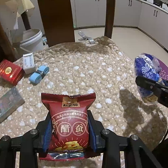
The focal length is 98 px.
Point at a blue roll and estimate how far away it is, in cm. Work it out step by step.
Location: (39, 74)
Opposite edges: (30, 83), (47, 66)
Size in pixels = sqrt((47 - 30)^2 + (83 - 66)^2) = 24 px
Real size ≈ 6.5 cm
Depth = focal length * real size / size in pixels = 98 * 6.5 / 24 = 26.5 cm
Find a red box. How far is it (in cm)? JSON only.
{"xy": [10, 73], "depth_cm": 24.3}
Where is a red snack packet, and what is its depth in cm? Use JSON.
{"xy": [69, 121], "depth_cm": 8.7}
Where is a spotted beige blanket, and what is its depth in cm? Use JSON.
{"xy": [86, 70], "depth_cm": 25.9}
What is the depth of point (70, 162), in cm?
13.3
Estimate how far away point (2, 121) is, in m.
0.18
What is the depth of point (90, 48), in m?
0.33
